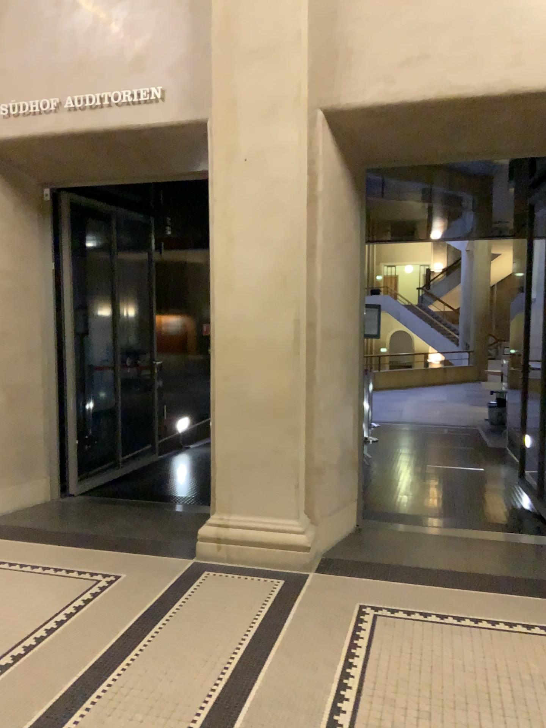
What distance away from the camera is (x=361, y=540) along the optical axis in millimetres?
3998

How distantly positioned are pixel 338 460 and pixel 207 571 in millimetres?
1111

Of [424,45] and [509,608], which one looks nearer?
[509,608]

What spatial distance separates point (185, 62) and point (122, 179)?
1.05 metres

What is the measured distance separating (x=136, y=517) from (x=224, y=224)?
2.26 m

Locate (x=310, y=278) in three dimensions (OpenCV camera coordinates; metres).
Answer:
(0.23, -0.46, 3.65)

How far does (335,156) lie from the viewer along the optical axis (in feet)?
12.6

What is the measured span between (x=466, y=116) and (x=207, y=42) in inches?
65.1

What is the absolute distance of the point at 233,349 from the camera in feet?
12.1

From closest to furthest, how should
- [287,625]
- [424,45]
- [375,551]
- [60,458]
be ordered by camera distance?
[287,625], [424,45], [375,551], [60,458]

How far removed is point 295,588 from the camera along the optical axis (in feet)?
10.8

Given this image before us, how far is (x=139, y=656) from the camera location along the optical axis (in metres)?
2.63

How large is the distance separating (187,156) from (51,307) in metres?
1.66

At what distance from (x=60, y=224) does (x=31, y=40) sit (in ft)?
4.31

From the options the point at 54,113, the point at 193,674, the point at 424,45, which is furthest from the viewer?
the point at 54,113

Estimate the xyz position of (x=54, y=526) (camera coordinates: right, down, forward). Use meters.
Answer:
(-1.52, 1.19, 4.25)

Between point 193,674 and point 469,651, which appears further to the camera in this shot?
point 469,651

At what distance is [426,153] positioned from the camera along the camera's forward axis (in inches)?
154

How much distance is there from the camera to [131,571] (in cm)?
351

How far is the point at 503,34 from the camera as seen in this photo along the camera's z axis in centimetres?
336

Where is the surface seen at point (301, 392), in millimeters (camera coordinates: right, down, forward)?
(177, 218, 3648)

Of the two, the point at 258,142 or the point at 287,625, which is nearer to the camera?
the point at 287,625

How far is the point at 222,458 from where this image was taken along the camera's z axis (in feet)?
12.4
